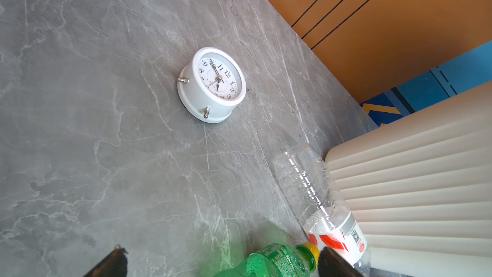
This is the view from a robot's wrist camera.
In a mirror-image copy of this picture, where would the white alarm clock be relative to the labelled bottle at <312, 194>: left or right? Answer in JSON.

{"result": "right"}

Would it be a mistake to describe the labelled bottle at <312, 194> as being to the right of the white alarm clock in this photo? Answer in JSON.

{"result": "no"}

Reading the photo row by row from the top, which of the labelled bottle at <312, 194> or the white alarm clock would you reach first? Answer in JSON.

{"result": "the white alarm clock"}

In a NumPy image array indexed as img[row, col] with row 0 at the top, is the row index of the labelled bottle at <312, 194> larger than that of the white alarm clock? Answer in JSON.

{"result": "yes"}

